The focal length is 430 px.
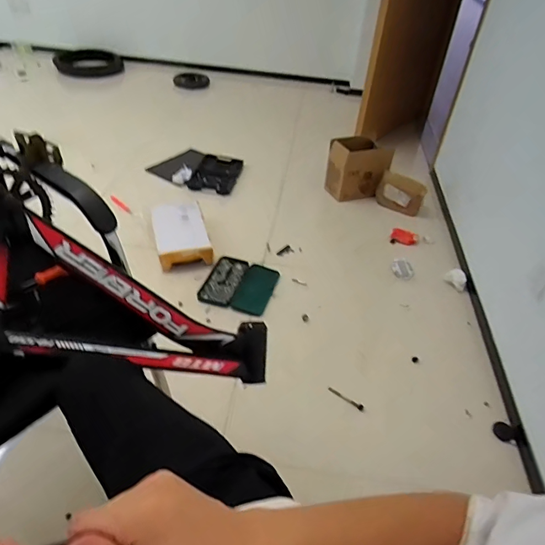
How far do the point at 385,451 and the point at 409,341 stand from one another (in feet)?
1.308

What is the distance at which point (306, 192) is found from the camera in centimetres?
201.0

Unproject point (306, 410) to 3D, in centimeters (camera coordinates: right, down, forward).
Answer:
(9.6, 38.3, 120.0)

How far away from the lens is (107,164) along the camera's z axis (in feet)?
7.006

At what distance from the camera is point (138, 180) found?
2.054m

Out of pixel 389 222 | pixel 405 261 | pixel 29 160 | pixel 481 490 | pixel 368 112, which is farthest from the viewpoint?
pixel 368 112

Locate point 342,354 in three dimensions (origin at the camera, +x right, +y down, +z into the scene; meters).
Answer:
(0.218, 0.256, 1.342)

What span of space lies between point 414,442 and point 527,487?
272mm

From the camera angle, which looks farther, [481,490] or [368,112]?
[368,112]

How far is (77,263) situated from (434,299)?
122.7cm

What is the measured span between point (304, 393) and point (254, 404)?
0.481 feet

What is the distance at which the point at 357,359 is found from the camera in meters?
1.351

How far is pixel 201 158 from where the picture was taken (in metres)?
2.178

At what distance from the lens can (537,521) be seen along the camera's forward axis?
30.0cm

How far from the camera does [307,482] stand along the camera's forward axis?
114.7cm

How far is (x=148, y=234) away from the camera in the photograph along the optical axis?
1.720m

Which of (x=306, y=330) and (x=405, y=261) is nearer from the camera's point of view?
(x=306, y=330)

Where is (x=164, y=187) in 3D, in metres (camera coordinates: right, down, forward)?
(-0.500, -0.390, 2.016)

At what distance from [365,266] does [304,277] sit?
0.914 ft

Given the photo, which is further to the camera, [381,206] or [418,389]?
[381,206]

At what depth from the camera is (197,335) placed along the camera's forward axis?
0.800m

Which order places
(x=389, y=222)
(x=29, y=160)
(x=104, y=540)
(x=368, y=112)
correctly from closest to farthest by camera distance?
1. (x=104, y=540)
2. (x=29, y=160)
3. (x=389, y=222)
4. (x=368, y=112)

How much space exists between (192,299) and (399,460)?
80.9 cm
